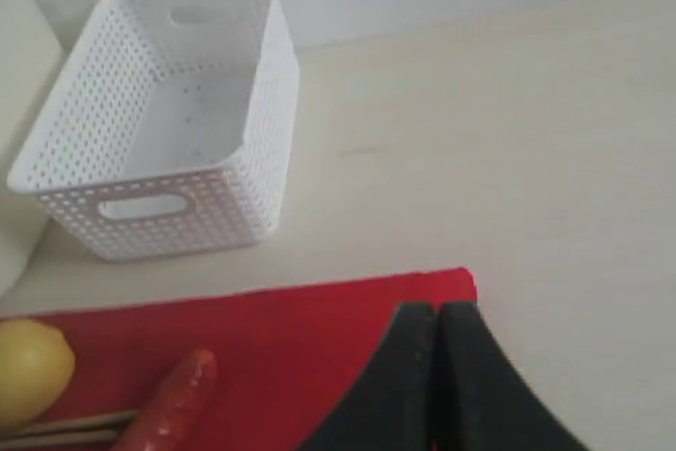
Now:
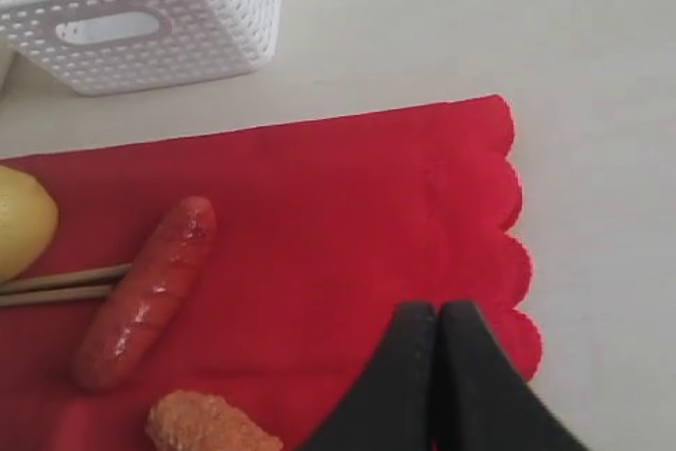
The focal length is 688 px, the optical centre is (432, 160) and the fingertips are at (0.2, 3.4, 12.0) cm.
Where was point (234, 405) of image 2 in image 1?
out of view
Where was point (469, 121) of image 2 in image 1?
[440, 288]
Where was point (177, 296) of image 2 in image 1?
[178, 438]
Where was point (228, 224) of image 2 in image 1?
[229, 375]
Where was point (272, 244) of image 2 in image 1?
[265, 393]
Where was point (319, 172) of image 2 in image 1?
[312, 330]
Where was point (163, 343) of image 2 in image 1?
out of view
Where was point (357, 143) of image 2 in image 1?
[346, 305]
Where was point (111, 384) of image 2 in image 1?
out of view
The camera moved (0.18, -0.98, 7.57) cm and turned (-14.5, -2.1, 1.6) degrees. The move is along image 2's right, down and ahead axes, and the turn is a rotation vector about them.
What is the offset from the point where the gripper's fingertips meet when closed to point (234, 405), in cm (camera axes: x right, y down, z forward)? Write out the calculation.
In image 1: out of view, so can't triangulate
Depth by eye ≈ 30.2 cm
Right of the camera ≈ -8.6 cm
Down from the camera ≈ 10.6 cm
Offset = (right, down, depth) - fingertips = (-8.6, 10.6, 30.2) - (0.2, 3.4, 12.0) = (-8.8, 7.2, 18.2) cm
If I closed now, would that point be between the fingertips? no
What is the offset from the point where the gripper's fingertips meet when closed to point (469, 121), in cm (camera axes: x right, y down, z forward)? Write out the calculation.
In image 1: (440, 288)
Lens distortion: small
Without the rotation = (440, 288) rotated by (14.5, 2.1, -1.6) degrees = (466, 112)
Parallax in y = 112 - 121 = -9 px, too small to triangulate
Depth by eye ≈ 33.3 cm
Right of the camera = (x - centre x) · depth / focal length = (469 - 432) · 33.3 / 688 = 1.8 cm
Down from the camera = (y - centre y) · depth / focal length = (121 - 160) · 33.3 / 688 = -1.9 cm
Offset = (right, down, depth) - fingertips = (1.8, -1.9, 33.3) - (0.2, 3.4, 12.0) = (1.6, -5.3, 21.3) cm
If I closed now, would that point be between the fingertips? no
